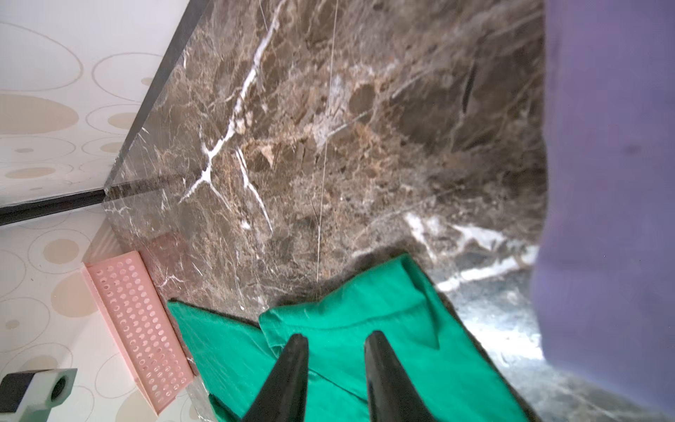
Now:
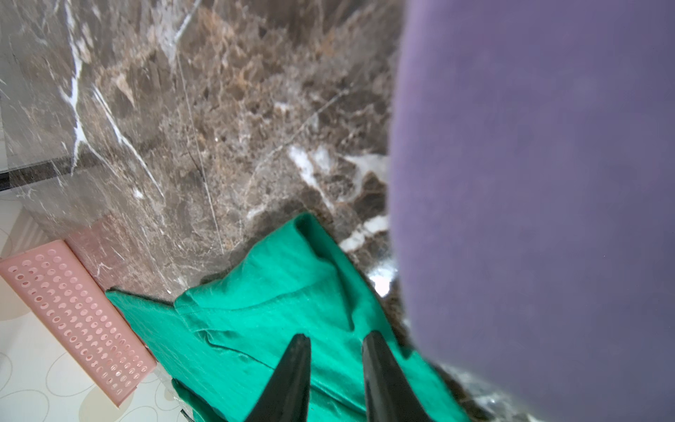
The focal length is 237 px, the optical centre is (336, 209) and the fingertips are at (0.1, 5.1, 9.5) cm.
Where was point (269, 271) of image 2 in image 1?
[367, 297]
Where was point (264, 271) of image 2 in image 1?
[363, 297]
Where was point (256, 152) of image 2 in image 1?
[375, 212]
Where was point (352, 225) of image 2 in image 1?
[450, 272]
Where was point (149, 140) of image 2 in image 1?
[275, 190]
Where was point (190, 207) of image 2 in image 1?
[296, 241]
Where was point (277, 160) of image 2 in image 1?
[393, 219]
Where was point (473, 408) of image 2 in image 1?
out of view
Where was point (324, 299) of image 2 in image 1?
[414, 322]
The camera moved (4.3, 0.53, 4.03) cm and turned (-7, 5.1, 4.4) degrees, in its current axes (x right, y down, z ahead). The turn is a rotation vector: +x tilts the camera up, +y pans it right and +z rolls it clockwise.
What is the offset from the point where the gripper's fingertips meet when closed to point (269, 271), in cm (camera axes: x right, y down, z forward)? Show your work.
In image 1: (367, 297)
Lens distortion: small
With the camera's turn undone = (367, 297) rotated by (7, -5.1, -4.4) degrees = (350, 263)
Disparity in x = 350 - 269 = 81 px
Pixels from centre = 350 - 336 = 14 px
Depth = (focal length · move right - pixels from centre · move ahead) / disparity = (237 · 4.3 - 14 · 4.03) / 81 = (1019.1 - 56.42) / 81 = 962.68 / 81 = 11.9 cm
Right of the camera ≈ -3.4 cm
Down from the camera ≈ 2.9 cm
From the fingertips = (right, down, depth) - fingertips = (-3.4, 2.9, 11.9) - (0.1, 5.1, 9.5) = (-3.5, -2.2, 2.4) cm
Would the fingertips close on that exact spot? no
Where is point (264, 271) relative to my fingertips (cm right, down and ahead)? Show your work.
In image 1: (363, 297)
Lens distortion: small
With the camera's turn undone = (363, 297) rotated by (7, -5.1, -4.4) degrees = (346, 263)
Disparity in x = 346 - 264 = 82 px
Pixels from centre = 346 - 336 = 10 px
Depth = (focal length · move right - pixels from centre · move ahead) / disparity = (237 · 4.3 - 10 · 4.03) / 82 = (1019.1 - 40.3) / 82 = 978.8 / 82 = 11.9 cm
Right of the camera ≈ -3.6 cm
Down from the camera ≈ 2.9 cm
From the fingertips = (right, down, depth) - fingertips = (-3.6, 2.9, 11.9) - (0.1, 5.1, 9.5) = (-3.7, -2.2, 2.4) cm
Would the fingertips close on that exact spot? no
